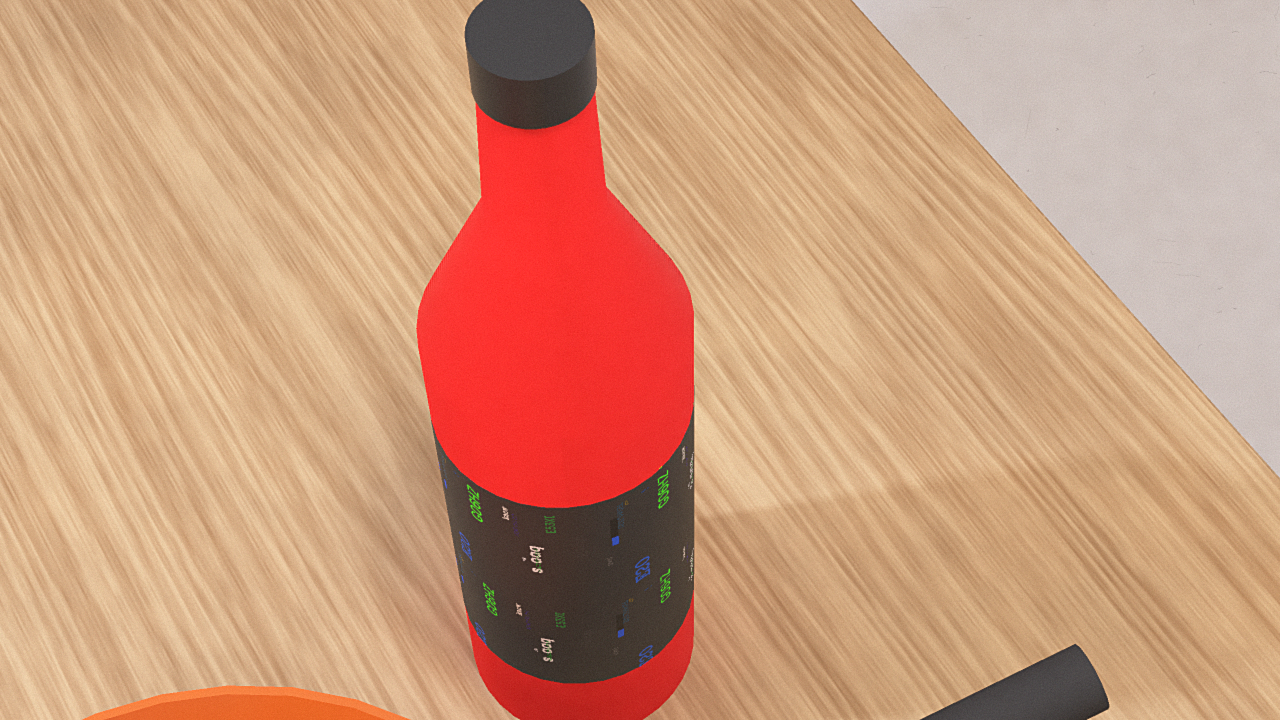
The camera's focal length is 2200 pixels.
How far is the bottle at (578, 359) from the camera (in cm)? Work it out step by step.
True span ≈ 7.3 cm
Endpoints: (420, 359), (693, 359)
Span in pixels = 693 − 420 = 273 px
Distance from the camera = focal length × true span ÷ span in pixels = 2200 × 7.3 ÷ 273 = 58.8 cm
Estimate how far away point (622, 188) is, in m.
0.865
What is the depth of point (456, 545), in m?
0.673
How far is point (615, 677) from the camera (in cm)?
70.2
